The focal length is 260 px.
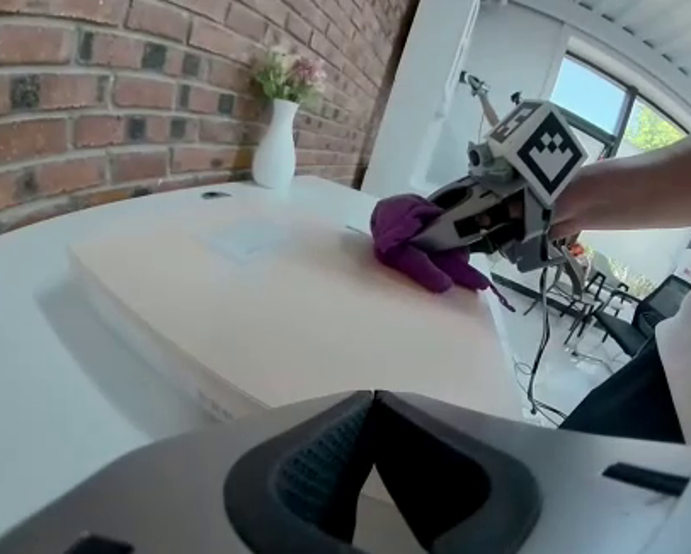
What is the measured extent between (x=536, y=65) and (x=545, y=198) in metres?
2.968

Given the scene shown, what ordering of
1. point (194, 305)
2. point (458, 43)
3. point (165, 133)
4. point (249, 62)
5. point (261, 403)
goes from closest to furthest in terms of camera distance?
point (261, 403) < point (194, 305) < point (165, 133) < point (249, 62) < point (458, 43)

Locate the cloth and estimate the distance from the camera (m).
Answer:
(397, 220), 0.234 m

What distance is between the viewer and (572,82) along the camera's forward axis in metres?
1.734

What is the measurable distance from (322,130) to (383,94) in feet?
2.153

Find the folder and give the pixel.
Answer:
(273, 294)

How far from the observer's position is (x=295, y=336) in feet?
0.470

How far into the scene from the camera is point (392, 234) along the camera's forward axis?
229 millimetres

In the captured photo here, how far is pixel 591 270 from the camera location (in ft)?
6.714

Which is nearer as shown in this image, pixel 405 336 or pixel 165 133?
pixel 405 336

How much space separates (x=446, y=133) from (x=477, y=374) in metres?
2.626

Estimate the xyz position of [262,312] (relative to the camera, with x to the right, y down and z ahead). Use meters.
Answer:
(-0.049, 0.021, 0.150)

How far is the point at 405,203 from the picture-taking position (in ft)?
0.772

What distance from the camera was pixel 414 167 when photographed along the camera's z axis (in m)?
1.276

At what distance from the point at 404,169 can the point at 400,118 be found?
10.64 inches

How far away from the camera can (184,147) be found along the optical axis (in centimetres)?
44.3

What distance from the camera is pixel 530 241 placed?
0.223 metres

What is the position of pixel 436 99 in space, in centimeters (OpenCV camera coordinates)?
(44.0, -89.5, 108.6)
